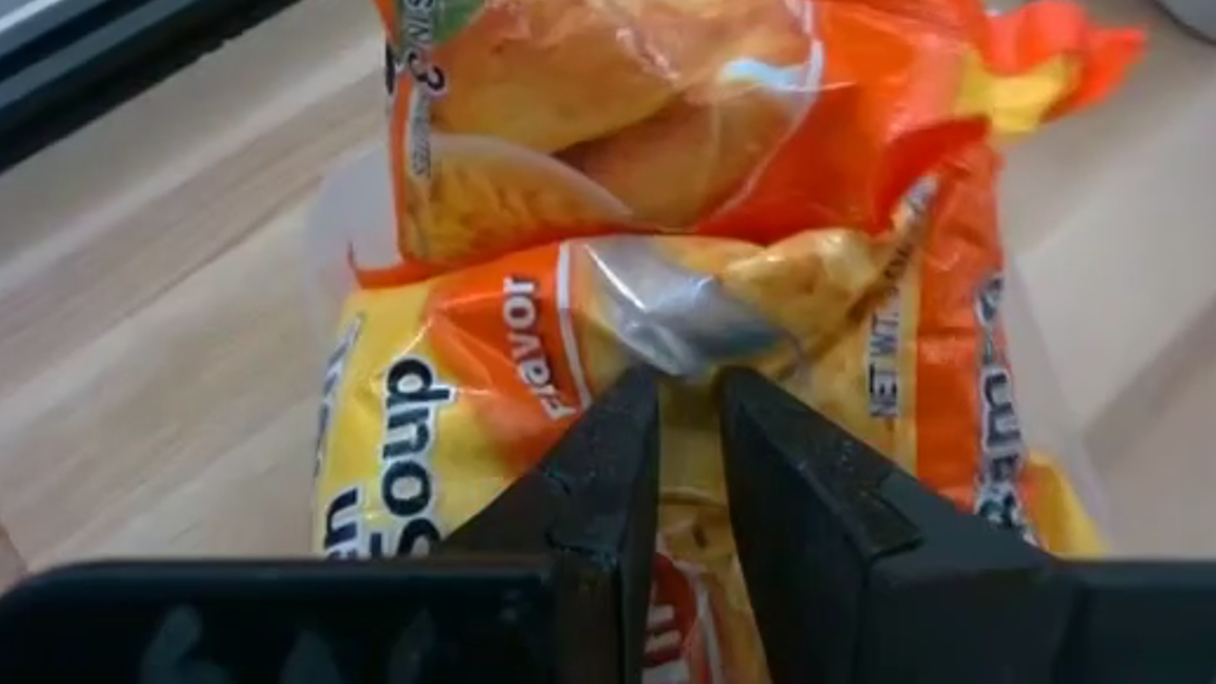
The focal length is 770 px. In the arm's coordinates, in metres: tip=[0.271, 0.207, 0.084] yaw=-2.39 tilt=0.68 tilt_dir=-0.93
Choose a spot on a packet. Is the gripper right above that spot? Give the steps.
Packet: at (692, 62)
Where the gripper would land: (693, 400)
Offset right in the image ≈ -0.003 m
Offset up in the image ≈ 0.041 m
Image right, in the arm's axes = (cos(yaw), sin(yaw)) = (cos(-2.39), sin(-2.39)) = (-0.731, -0.683)
Image up, in the arm's axes = (-sin(yaw), cos(yaw)) = (0.683, -0.731)
Move = offset right × image right + offset up × image up = -0.003 × (-0.731, -0.683) + 0.041 × (0.683, -0.731) = (0.030, -0.028) m
New position = tip + move = (0.271, 0.207) + (0.030, -0.028) = (0.301, 0.179) m
Distance to move = √(0.030² + (-0.028)²) = 0.041 m
Lined up (within 0.02 m)? 0.041 ≥ 0.02, so no
